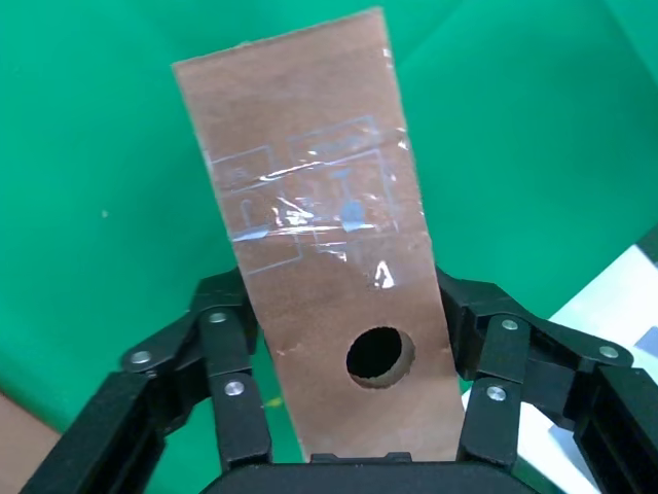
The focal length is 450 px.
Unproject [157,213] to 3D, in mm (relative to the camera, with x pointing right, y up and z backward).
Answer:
(-130, 25, -333)

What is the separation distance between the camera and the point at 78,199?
31.8 centimetres

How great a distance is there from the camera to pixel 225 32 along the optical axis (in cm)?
31.1

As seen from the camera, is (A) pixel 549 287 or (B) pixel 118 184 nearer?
(B) pixel 118 184

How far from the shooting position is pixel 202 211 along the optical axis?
33.9 centimetres

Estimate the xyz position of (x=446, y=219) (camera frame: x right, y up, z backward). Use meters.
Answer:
(0.100, 0.023, -0.387)

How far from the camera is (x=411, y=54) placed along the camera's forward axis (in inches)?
13.51

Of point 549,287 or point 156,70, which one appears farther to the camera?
point 549,287

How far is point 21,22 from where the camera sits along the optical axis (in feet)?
0.926

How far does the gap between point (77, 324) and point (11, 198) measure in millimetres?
107

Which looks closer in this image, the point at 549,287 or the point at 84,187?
the point at 84,187

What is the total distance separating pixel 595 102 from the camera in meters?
0.387

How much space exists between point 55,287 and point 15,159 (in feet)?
0.321

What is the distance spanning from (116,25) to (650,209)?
47.5 cm

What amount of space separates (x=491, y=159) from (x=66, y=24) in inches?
13.08

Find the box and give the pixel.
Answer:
(312,185)

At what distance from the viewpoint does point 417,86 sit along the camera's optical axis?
0.350 meters

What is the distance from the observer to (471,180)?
38.2 centimetres
